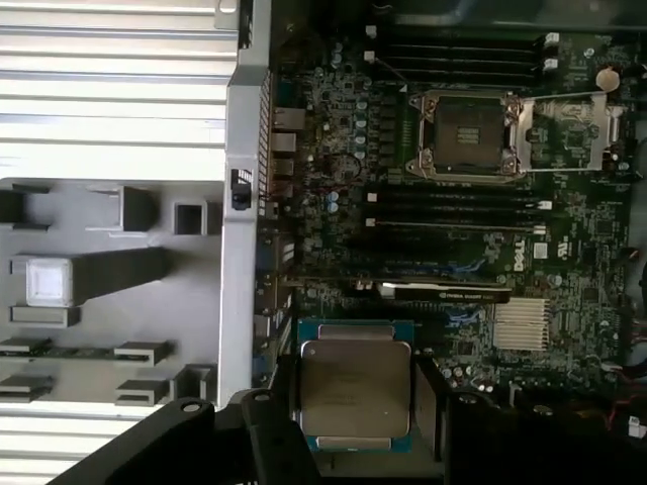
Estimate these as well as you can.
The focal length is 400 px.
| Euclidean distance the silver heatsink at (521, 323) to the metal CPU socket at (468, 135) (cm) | 16.6 |
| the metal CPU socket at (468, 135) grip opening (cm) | 6.0 |
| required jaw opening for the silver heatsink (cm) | 4.6 |
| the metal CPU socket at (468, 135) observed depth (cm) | 33.7 |
